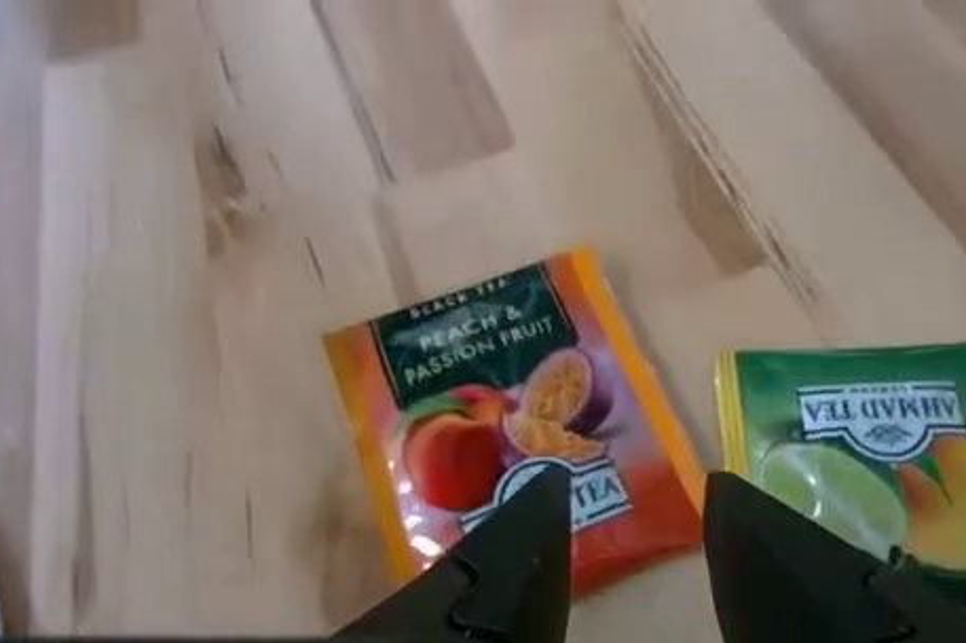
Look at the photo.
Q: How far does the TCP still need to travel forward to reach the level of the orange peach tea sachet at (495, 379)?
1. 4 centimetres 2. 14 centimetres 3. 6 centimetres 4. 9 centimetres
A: 1
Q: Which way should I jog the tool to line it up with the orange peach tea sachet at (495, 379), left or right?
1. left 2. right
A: 1
